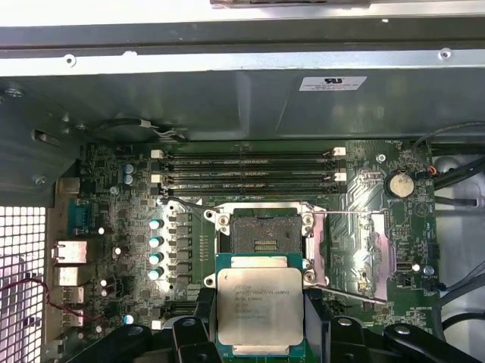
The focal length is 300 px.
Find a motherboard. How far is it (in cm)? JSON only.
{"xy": [174, 218], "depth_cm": 25.2}
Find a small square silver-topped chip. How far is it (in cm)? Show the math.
Location: (260, 300)
Opposite edges: (260, 268), (260, 345)
Apparent span = 345 - 268 = 77 px
Physical span ≈ 3.9 cm
Depth = focal length × physical span / apparent span = 300 × 3.9 / 77 = 15.2 cm
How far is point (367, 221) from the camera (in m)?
0.250
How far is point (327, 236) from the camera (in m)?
0.250
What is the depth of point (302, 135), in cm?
25.0
